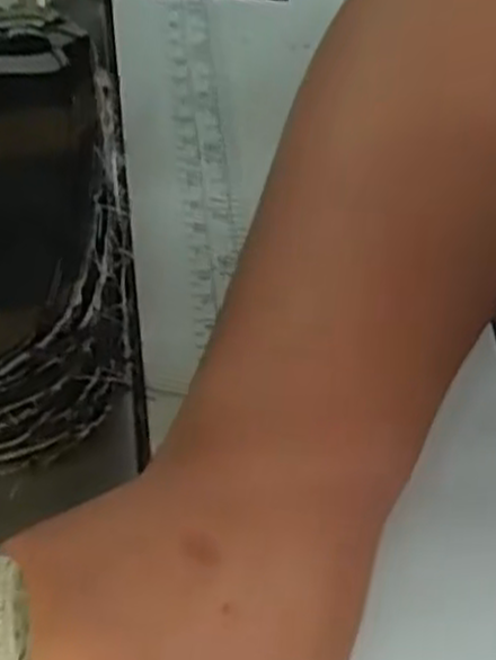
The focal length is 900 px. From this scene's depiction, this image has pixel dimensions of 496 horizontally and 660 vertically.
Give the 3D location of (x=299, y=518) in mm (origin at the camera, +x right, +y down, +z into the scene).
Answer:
(12, 45, 212)

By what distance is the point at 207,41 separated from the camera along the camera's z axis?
0.370 metres

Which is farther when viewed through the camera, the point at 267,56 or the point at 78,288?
the point at 267,56

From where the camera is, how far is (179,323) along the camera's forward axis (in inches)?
11.83

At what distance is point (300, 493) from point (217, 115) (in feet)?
0.591

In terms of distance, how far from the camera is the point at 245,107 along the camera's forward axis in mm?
357

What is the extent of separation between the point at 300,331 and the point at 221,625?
8.3 cm

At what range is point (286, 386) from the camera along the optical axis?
0.745ft

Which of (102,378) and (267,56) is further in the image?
(267,56)

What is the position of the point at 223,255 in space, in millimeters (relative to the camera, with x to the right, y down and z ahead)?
(-8, -24, 319)

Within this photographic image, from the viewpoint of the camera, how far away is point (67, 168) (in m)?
0.258

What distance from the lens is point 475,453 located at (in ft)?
0.933

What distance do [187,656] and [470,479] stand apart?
134 millimetres

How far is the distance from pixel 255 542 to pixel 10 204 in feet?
0.394

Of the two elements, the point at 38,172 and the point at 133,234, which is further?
the point at 133,234

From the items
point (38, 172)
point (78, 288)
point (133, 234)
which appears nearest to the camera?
point (78, 288)

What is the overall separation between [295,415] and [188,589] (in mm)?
56

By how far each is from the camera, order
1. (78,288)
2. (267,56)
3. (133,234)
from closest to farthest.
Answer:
(78,288) < (133,234) < (267,56)

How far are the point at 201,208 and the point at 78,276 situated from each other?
103 mm

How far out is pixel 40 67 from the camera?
0.894 feet

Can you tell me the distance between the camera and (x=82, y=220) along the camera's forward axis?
247 millimetres

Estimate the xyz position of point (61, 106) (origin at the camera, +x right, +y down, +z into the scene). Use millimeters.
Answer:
(-52, -60, 266)

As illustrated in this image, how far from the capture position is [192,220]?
0.326 metres
